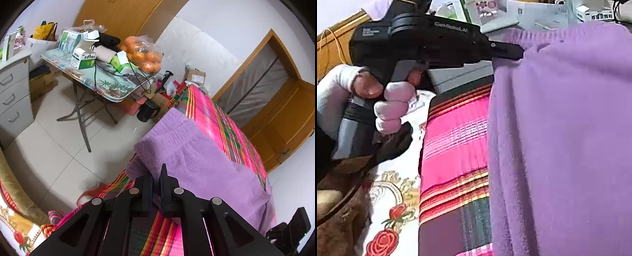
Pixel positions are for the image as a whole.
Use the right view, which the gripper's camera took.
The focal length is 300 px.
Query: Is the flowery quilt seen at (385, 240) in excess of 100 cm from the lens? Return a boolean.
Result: False
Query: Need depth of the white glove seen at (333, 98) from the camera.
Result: 28.1 cm
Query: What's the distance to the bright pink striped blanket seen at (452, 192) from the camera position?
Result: 20.3 cm
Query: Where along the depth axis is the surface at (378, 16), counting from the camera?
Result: 130.9 cm
